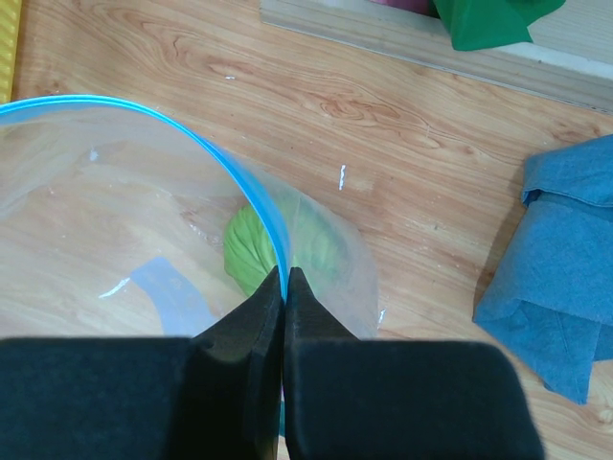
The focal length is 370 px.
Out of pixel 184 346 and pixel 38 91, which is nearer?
pixel 184 346

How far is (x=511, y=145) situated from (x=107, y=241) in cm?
42.1

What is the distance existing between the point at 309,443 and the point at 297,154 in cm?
36.1

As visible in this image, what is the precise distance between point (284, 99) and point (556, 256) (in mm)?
292

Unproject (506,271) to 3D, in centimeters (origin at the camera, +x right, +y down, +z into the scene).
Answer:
(18.6, 4.0, 33.9)

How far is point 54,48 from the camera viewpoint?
0.38 meters

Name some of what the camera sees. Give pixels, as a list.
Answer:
- blue zipper (258,194)

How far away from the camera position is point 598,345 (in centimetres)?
34.3

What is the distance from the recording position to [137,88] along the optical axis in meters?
0.38

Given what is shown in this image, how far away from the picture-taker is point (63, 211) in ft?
1.20

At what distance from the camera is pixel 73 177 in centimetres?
36.7

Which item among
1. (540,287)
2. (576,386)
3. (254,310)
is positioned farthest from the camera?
(576,386)

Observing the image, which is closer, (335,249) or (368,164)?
(335,249)

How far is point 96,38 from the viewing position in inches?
15.18

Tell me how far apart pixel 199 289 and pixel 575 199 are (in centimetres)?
35.1

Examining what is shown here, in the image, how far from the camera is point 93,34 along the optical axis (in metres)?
0.39

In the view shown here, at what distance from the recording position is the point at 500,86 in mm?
391

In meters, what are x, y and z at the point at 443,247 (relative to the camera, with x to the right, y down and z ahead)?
(0.140, 0.020, 0.371)
